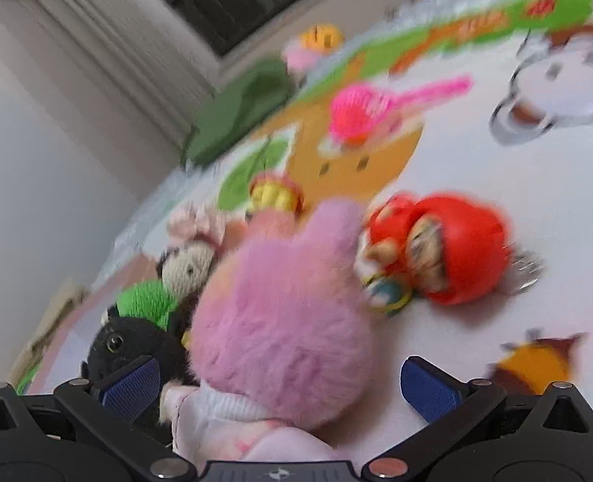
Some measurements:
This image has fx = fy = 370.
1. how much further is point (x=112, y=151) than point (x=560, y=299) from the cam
56.8 in
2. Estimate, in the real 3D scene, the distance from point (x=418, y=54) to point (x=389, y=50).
5.5 in
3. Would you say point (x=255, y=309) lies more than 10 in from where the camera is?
no
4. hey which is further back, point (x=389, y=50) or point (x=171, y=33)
point (x=171, y=33)
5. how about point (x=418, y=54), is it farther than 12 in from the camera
yes
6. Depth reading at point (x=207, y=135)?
38.5 in
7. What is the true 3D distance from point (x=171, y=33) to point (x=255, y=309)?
86.7 in
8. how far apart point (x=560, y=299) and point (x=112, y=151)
71.0 in
